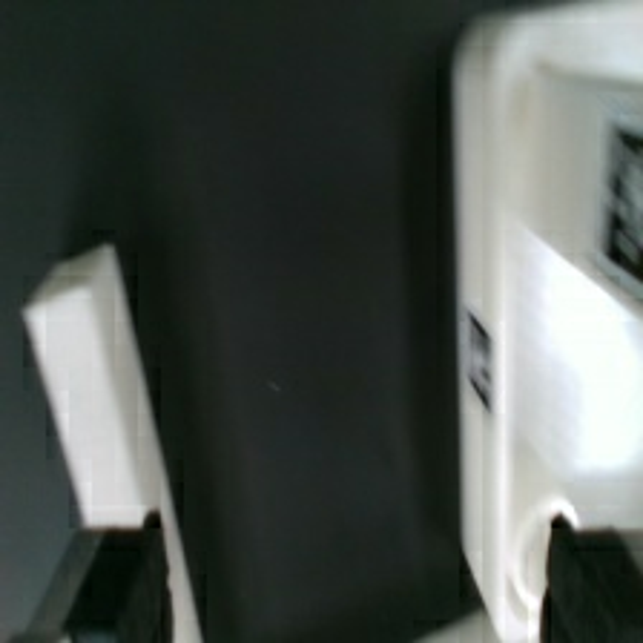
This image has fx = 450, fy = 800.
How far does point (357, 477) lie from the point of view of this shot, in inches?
Looks like 8.8 inches.
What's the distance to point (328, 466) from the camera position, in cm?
Around 22.1 centimetres.
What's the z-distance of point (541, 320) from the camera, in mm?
Somewhere near 220 millimetres.
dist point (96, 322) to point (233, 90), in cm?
Roughly 7.3 centimetres.
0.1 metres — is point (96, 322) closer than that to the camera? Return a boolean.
false
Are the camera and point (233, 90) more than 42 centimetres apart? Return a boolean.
false
